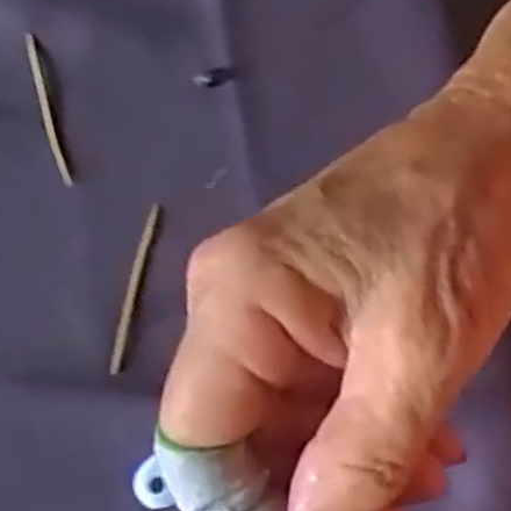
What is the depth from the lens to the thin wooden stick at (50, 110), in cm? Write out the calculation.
Opposite edges: (30, 33), (66, 185)
Real span parallel to the image plane ≈ 5.4 cm
Span in the image = √((66 - 30)² + (185 - 33)²) = 156 px
Focal length ≈ 920 px
Depth = focal length × real span / span in the image = 920 × 5.4 / 156 = 31.8 cm
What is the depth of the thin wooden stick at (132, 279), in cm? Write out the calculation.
Opposite edges: (156, 204), (112, 375)
Real span parallel to the image plane ≈ 5.7 cm
Span in the image = √((156 - 112)² + (375 - 204)²) = 177 px
Depth = focal length × real span / span in the image = 920 × 5.7 / 177 = 29.6 cm
